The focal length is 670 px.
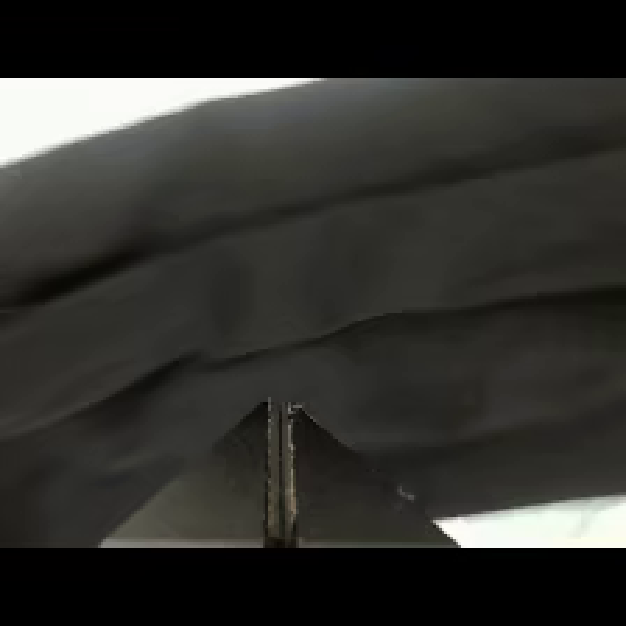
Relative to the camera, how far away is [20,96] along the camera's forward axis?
9.07 inches

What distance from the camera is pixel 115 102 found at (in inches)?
9.41

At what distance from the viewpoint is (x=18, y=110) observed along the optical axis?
23.0cm

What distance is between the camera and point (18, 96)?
0.755 feet

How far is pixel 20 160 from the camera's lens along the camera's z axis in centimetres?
23.3
